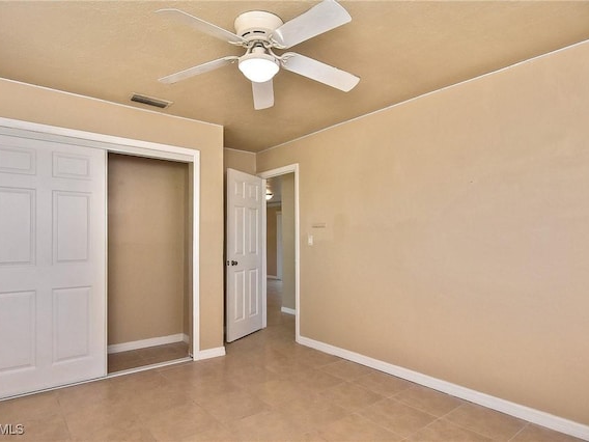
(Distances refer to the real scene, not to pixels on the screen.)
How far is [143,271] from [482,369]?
142 inches

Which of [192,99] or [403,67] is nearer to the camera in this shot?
[403,67]

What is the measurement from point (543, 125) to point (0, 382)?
4.44 m

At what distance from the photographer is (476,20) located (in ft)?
7.17

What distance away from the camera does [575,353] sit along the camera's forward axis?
2468 mm

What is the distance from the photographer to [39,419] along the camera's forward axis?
2.56 metres

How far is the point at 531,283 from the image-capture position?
266cm

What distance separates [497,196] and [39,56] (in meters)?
3.41

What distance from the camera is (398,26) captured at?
222 centimetres

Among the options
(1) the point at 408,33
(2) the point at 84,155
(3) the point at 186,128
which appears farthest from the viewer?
(3) the point at 186,128

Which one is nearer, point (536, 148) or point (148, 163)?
point (536, 148)

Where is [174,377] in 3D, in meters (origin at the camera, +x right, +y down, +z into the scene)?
(-1.10, 1.43, 3.40)

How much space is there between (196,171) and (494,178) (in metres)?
2.77

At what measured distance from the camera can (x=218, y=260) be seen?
4.08 meters

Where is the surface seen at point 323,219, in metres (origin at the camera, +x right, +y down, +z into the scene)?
(0.32, -0.02, 4.32)

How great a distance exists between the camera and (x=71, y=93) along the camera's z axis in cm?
318

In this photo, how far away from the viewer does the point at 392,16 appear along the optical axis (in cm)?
211

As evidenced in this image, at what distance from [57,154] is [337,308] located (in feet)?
10.1

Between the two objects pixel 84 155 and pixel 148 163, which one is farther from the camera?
pixel 148 163

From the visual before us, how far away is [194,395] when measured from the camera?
3003 mm

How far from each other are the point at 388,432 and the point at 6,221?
10.7ft

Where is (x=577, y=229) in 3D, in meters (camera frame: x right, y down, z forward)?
(1.82, 0.06, 2.47)

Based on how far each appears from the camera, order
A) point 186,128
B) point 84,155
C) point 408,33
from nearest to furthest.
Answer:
point 408,33
point 84,155
point 186,128
